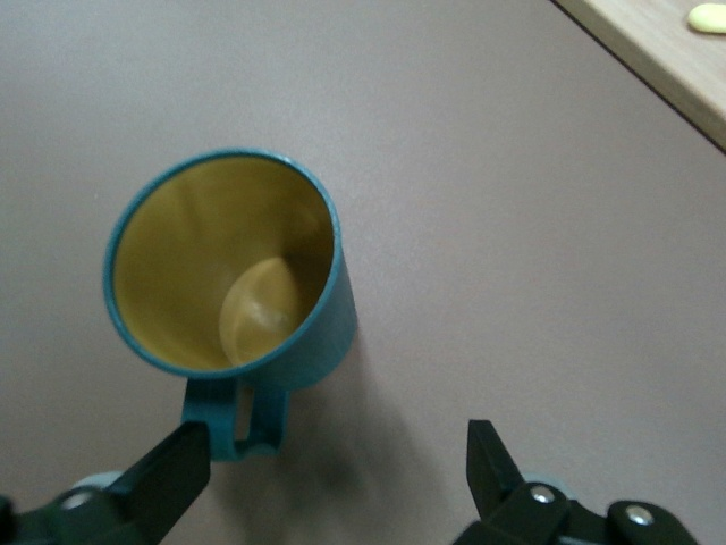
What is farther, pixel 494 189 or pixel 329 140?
pixel 329 140

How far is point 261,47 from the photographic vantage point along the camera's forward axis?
32.6cm

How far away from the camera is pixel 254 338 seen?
0.744 ft

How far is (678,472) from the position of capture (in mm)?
199

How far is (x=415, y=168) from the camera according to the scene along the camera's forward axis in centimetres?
27.4

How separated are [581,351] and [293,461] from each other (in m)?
0.154

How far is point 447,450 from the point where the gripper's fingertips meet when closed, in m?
0.070

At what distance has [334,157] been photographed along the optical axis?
281 millimetres

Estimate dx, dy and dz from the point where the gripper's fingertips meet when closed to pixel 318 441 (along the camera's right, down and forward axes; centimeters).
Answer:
(-1.3, 1.8, 5.0)

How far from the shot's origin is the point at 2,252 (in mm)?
269

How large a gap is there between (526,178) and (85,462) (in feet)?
0.938

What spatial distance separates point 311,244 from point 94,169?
6.93 inches

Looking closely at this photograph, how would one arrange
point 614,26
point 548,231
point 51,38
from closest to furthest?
1. point 548,231
2. point 614,26
3. point 51,38

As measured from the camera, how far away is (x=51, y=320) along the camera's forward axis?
0.816 feet

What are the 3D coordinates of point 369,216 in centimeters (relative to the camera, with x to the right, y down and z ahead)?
(0.2, -3.6, 26.3)

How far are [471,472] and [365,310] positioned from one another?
0.362ft

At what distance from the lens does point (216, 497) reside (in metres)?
0.207

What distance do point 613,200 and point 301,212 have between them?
18.5 centimetres

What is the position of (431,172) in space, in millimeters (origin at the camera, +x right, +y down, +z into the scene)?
(40, -65, 272)

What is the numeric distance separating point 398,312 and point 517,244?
0.259ft

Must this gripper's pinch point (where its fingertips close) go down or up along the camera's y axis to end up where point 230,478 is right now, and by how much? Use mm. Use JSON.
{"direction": "down", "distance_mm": 35}

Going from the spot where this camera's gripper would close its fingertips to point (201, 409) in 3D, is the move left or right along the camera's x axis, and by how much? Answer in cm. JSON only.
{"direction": "left", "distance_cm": 4.5}

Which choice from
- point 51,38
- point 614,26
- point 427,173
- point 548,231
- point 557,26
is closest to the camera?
point 548,231

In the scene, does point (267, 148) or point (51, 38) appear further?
point (51, 38)

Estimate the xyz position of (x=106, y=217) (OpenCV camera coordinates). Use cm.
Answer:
(-16.4, -3.8, 27.4)

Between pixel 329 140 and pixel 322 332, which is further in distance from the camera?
pixel 329 140

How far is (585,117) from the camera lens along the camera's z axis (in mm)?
281
